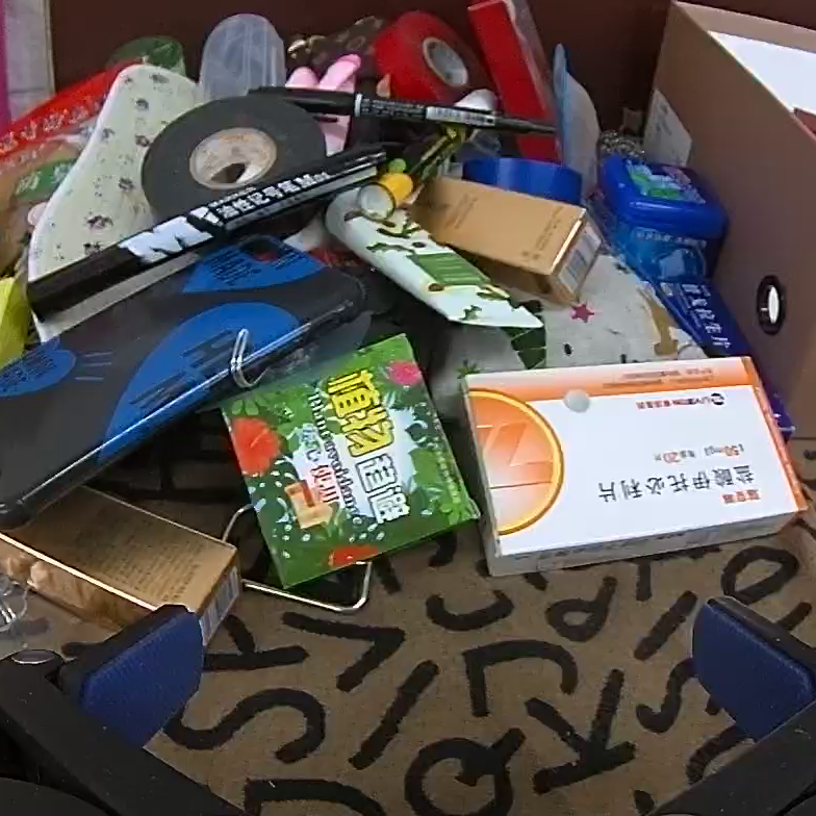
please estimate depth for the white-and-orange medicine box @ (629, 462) around 25.5 cm
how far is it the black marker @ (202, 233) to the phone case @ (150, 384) around 7.5 cm
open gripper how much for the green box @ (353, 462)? around 6.1 cm
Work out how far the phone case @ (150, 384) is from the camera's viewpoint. around 21.8 cm
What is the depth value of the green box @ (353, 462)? around 22.6 cm
